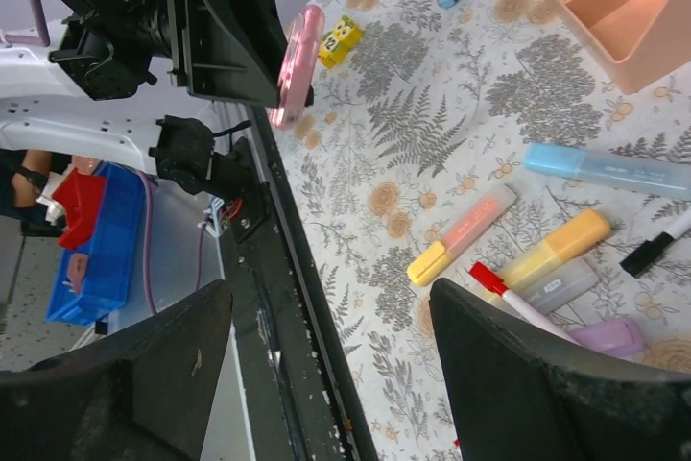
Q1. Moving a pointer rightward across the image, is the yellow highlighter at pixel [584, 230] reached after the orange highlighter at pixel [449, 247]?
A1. yes

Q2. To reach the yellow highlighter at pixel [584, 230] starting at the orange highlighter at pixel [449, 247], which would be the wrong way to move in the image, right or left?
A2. left

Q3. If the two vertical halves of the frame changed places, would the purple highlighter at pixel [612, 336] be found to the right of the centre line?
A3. no

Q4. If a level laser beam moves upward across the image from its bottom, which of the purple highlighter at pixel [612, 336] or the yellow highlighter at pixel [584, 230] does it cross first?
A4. the purple highlighter

